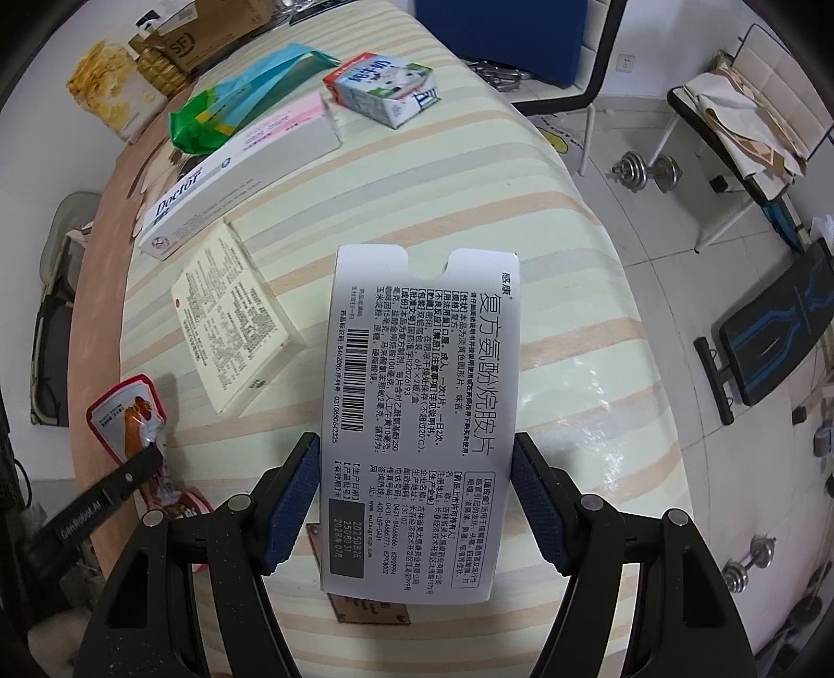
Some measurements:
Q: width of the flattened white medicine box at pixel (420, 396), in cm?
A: Around 6.9 centimetres, I'd say.
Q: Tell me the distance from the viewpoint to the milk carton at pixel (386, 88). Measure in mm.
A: Around 163 millimetres.
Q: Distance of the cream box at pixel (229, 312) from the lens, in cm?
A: Its depth is about 17.7 centimetres.
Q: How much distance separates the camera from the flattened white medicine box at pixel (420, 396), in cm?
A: It's about 11.0 centimetres away.
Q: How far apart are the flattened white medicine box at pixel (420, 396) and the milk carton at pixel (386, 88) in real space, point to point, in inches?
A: Somewhere around 8.0 inches.
